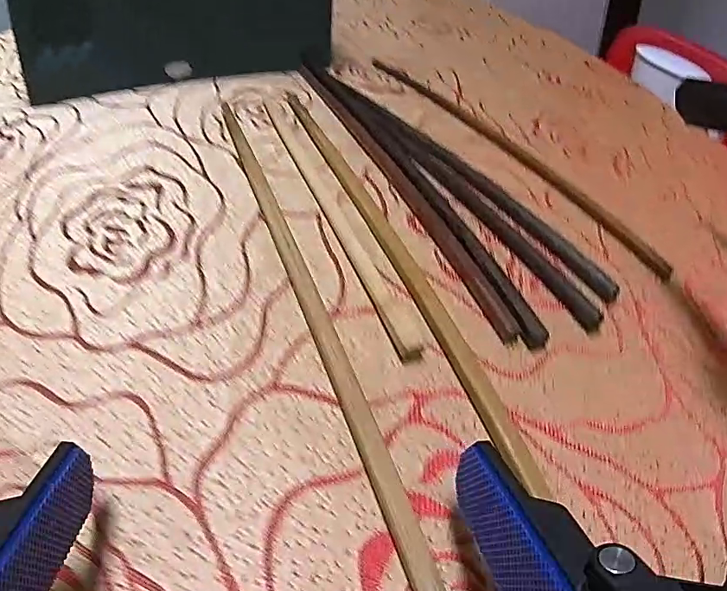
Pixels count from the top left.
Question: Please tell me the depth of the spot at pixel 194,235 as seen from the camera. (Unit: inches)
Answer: Around 7.9 in.

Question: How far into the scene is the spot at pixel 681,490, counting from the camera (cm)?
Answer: Roughly 13.9 cm.

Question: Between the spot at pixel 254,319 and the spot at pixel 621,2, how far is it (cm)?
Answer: It's about 248.1 cm.

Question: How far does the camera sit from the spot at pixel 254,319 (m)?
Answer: About 0.172 m from the camera.

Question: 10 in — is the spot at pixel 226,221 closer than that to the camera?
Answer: yes

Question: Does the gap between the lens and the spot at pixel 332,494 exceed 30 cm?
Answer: no

